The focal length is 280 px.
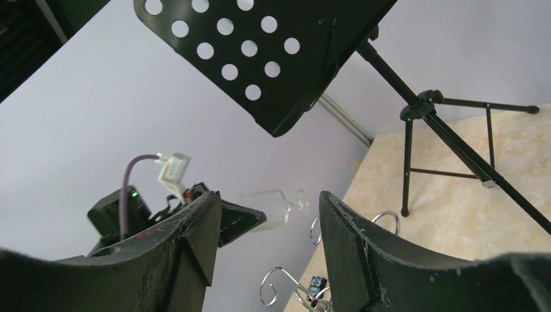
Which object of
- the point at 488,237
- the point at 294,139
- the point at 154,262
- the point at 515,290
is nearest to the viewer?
the point at 515,290

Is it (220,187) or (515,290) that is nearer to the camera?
(515,290)

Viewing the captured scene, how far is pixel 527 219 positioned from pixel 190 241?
627 millimetres

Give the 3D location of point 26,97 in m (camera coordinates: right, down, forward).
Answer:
(-0.612, -0.148, 0.683)

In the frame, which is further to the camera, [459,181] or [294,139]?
[294,139]

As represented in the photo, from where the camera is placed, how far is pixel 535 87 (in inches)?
23.05

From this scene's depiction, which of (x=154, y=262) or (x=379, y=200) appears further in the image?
(x=379, y=200)

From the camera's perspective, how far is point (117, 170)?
75.2 centimetres

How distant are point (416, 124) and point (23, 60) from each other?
299.1 centimetres

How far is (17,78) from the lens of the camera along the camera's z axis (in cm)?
238.0

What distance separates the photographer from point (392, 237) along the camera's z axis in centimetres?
8.6

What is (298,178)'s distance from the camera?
0.976m

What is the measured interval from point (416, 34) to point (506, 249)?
477mm

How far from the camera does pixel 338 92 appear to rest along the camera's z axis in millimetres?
978

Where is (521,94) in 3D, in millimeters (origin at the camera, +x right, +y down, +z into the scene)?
(544, -140, 614)

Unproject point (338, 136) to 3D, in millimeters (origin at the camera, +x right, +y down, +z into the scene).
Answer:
(238, -82, 1059)

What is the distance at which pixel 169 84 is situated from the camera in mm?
821

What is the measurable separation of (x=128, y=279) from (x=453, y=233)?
0.677m

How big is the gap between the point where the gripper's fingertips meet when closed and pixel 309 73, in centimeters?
29.8

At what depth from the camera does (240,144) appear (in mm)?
898

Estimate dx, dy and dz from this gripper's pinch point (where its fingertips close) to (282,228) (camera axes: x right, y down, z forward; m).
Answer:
(0.026, 0.215, 0.790)

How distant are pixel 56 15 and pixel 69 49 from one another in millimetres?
2034

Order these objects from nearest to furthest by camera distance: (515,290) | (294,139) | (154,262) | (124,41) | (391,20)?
1. (515,290)
2. (154,262)
3. (391,20)
4. (124,41)
5. (294,139)

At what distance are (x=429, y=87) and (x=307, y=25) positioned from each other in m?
0.502

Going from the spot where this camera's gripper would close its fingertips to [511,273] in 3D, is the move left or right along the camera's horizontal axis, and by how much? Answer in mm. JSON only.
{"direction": "right", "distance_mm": 32}

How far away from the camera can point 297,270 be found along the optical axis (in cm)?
92.7

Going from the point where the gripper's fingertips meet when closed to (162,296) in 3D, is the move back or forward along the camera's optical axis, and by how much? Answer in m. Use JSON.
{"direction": "back", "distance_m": 0.078}
